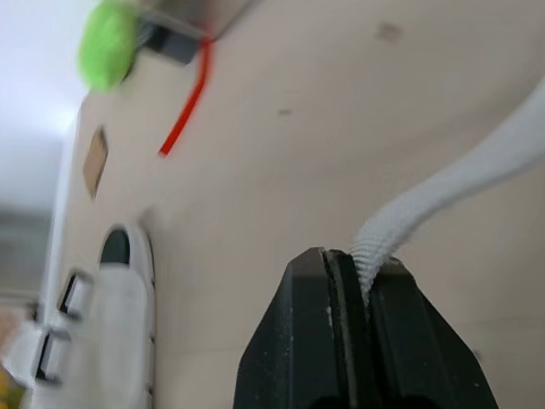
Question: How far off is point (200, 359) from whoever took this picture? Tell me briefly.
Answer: 9.8 inches from the camera.

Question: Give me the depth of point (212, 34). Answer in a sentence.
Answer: It's 13.0 inches away.

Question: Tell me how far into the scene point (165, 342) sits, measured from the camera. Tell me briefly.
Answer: Close to 11.6 inches.

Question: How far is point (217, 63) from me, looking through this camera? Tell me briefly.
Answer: Depth: 12.7 inches.

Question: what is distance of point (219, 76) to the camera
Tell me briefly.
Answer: Estimated at 12.5 inches.

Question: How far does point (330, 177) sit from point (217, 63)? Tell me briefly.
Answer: Estimated: 6.8 inches.

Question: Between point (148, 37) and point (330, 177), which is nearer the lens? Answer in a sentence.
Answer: The nearer one is point (330, 177).

